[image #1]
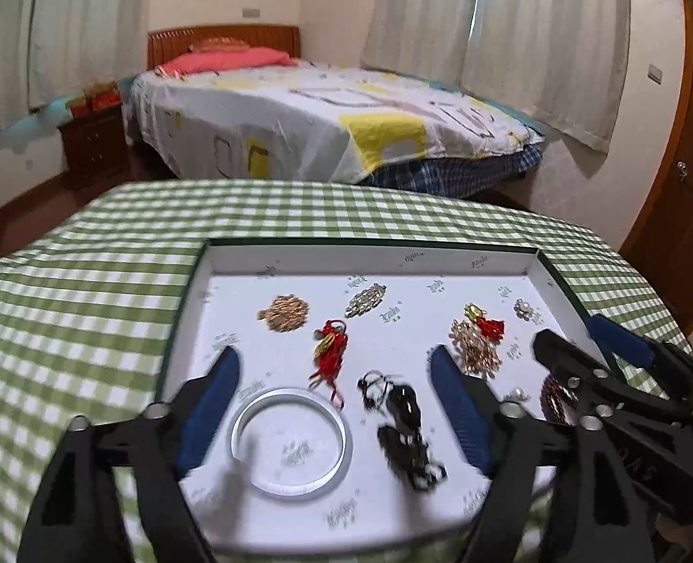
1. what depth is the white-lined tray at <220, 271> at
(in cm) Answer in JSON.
{"value_cm": 23.7}
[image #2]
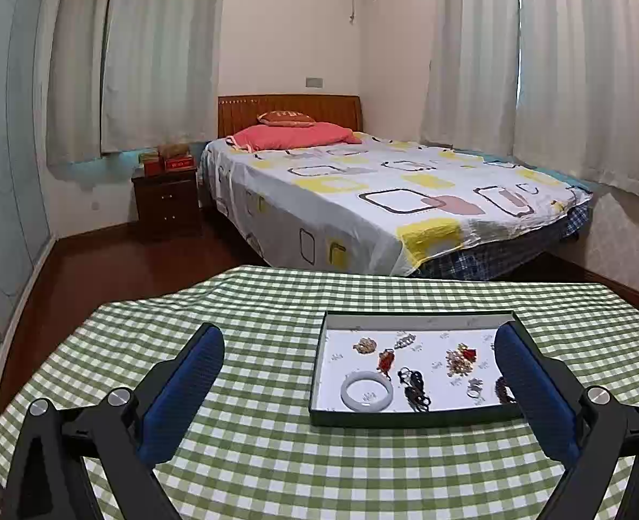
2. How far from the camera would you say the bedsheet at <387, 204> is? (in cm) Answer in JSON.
{"value_cm": 94.5}
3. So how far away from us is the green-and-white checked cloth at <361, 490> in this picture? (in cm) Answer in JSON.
{"value_cm": 29.0}
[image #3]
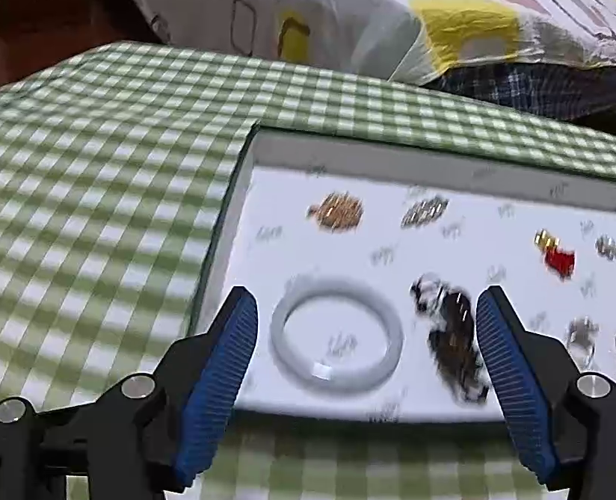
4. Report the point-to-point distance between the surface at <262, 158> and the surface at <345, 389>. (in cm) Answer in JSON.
{"value_cm": 18.6}
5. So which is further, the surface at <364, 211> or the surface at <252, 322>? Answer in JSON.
{"value": "surface at <364, 211>"}
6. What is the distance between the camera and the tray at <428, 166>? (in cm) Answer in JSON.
{"value_cm": 33.3}
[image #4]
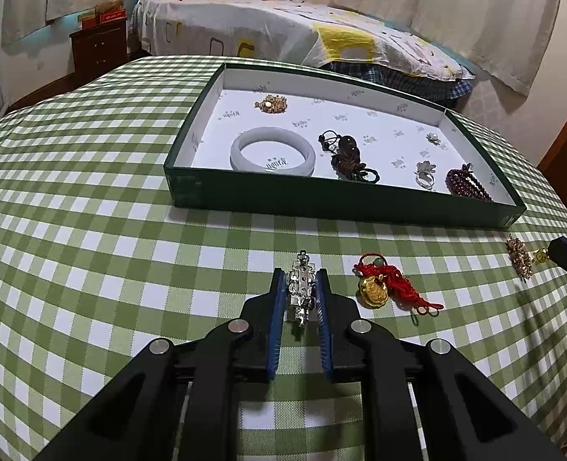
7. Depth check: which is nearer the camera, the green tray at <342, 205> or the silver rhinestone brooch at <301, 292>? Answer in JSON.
{"value": "silver rhinestone brooch"}
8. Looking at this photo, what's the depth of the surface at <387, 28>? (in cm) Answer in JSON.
{"value_cm": 114.7}
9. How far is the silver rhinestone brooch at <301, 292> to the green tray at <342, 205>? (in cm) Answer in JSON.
{"value_cm": 6.9}
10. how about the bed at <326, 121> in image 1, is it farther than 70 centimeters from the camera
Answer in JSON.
{"value": false}
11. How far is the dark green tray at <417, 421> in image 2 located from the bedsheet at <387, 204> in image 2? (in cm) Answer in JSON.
{"value_cm": 69.7}
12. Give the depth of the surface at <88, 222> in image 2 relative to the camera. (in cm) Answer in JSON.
{"value_cm": 212.4}
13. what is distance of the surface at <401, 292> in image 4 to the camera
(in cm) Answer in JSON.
{"value_cm": 13.8}
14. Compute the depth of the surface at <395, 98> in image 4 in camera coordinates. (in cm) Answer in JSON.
{"value_cm": 29.8}
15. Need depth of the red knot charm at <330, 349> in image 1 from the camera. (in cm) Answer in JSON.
{"value_cm": 19.2}
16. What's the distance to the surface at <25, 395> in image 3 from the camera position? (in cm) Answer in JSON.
{"value_cm": 19.5}
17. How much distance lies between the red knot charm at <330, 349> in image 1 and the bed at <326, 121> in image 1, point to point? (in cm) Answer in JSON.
{"value_cm": 37.6}
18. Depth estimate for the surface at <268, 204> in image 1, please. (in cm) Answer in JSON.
{"value_cm": 36.8}
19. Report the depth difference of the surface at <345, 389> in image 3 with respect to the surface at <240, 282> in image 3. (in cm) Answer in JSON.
{"value_cm": -4.2}
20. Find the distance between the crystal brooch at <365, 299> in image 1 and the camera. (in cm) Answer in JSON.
{"value_cm": 23.5}
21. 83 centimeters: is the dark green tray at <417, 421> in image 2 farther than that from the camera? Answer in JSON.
{"value": false}
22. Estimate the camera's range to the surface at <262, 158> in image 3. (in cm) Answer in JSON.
{"value_cm": 33.7}
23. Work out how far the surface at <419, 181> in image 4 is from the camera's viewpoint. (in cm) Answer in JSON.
{"value_cm": 21.9}
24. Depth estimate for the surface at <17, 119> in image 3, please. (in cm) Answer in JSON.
{"value_cm": 35.3}
